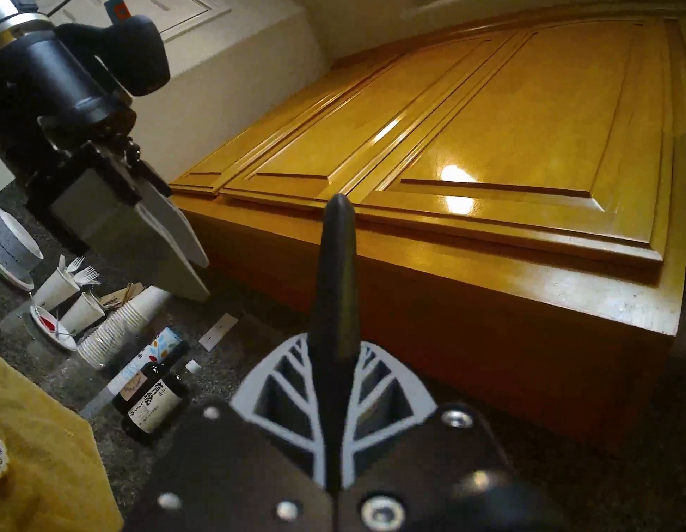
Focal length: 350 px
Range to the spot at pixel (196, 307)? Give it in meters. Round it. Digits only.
1.03
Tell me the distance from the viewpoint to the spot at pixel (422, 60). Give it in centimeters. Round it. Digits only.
101
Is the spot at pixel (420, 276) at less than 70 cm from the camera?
Yep
